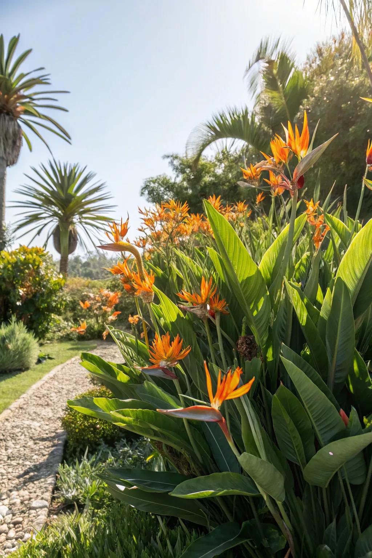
Let me know the length of the green banana-like leaf at (242, 274). Give it in cm. Tell me briefly.
Physically, the green banana-like leaf at (242, 274) is about 42.0 cm in length.
